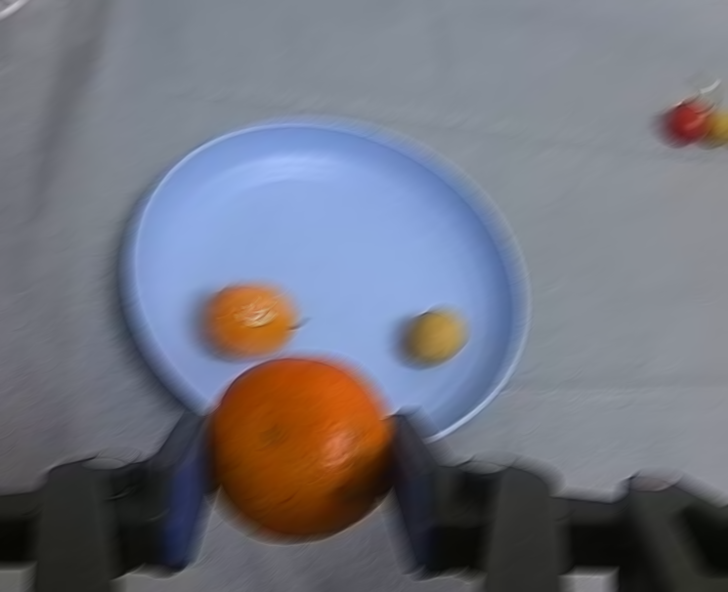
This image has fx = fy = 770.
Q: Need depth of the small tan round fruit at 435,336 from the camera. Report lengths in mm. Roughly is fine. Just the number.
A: 370
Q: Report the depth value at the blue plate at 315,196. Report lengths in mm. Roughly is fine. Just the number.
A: 416
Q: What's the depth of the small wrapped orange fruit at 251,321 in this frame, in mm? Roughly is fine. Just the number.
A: 341
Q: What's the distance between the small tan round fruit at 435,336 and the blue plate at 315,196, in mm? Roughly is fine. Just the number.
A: 107
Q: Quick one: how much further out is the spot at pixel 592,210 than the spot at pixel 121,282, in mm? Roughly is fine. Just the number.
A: 111
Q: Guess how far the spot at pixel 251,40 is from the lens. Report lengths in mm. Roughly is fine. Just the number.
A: 489
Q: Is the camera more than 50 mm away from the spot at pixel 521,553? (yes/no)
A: Yes
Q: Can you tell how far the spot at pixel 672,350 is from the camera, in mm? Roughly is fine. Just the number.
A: 422
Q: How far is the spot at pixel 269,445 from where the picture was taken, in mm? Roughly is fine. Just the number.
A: 129
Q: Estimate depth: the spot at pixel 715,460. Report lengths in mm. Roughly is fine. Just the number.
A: 387
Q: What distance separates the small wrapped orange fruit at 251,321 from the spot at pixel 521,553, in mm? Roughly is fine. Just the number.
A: 269
